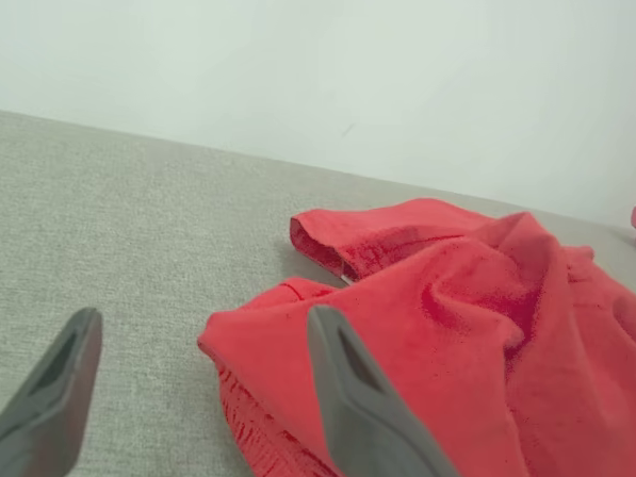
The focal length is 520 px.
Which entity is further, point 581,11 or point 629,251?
point 581,11

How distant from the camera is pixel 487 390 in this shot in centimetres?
17.2

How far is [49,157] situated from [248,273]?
17.1 cm

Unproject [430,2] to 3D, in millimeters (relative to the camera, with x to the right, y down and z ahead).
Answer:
(121, -263, 651)

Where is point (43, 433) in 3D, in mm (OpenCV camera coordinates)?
(-41, 29, 68)

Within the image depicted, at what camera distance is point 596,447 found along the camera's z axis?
0.186m

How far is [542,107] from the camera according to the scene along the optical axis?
75.7 centimetres

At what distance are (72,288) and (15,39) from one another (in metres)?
0.438

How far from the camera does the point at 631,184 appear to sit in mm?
859

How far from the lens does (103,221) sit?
27.9 cm

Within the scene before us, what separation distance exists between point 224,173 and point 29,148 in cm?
14.3

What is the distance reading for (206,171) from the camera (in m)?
0.390

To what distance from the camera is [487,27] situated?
68.5 centimetres

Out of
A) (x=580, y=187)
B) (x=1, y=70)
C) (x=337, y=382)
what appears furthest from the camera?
(x=580, y=187)

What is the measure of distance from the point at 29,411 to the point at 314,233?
0.240 metres

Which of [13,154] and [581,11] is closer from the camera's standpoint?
[13,154]

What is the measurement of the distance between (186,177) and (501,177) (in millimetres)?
544

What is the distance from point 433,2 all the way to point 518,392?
1.858ft

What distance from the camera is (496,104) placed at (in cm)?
73.7

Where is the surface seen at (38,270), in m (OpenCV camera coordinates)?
(-0.133, 0.014, 0.226)

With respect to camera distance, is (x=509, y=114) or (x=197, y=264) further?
(x=509, y=114)

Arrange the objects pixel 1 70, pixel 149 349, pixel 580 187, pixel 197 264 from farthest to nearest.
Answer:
pixel 580 187
pixel 1 70
pixel 197 264
pixel 149 349

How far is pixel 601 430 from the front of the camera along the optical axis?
187 millimetres
